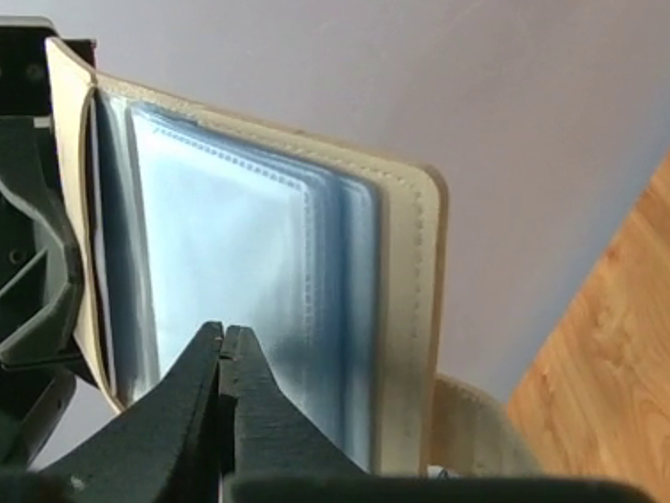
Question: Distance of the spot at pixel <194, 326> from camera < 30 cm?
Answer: Yes

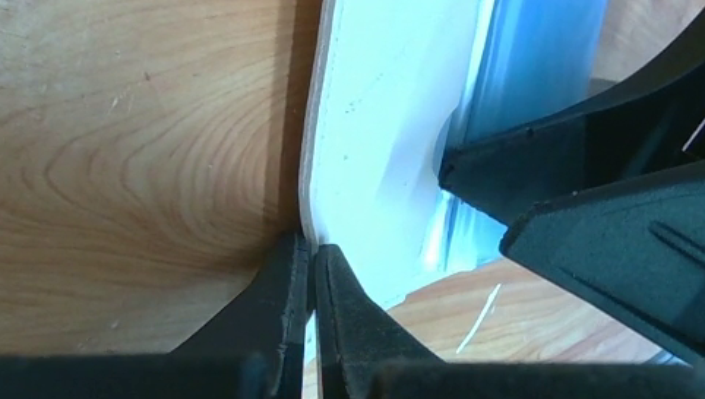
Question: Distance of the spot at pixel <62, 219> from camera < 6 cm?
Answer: No

